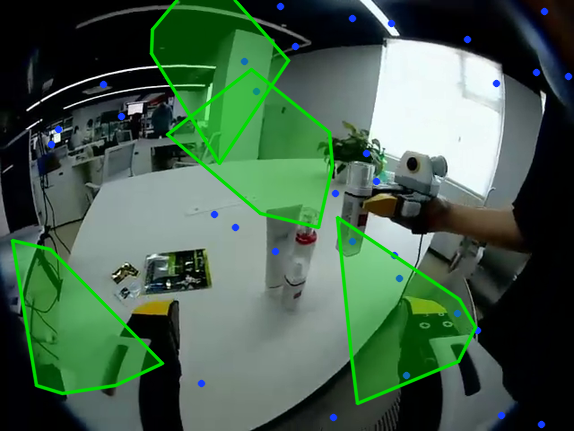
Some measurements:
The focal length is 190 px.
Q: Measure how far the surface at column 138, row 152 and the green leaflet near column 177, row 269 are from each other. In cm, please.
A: 216.8
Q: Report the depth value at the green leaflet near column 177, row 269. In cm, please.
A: 34.9
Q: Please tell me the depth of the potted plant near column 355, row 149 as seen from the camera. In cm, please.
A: 96.7
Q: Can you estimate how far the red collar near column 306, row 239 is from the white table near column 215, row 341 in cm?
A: 23.0
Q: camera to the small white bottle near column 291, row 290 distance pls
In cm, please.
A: 28.4
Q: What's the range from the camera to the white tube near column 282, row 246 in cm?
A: 28.8
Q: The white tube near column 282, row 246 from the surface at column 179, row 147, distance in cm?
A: 358.2
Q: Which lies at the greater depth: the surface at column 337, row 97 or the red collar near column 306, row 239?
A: surface at column 337, row 97
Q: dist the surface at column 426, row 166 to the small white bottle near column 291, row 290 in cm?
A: 29.0
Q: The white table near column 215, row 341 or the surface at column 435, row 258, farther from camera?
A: surface at column 435, row 258
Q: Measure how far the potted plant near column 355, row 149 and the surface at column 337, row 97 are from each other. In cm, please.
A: 218.8
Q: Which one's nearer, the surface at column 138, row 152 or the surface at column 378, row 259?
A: surface at column 378, row 259
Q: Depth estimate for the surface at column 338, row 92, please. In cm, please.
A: 248.1
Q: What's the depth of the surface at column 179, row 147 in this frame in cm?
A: 293.1
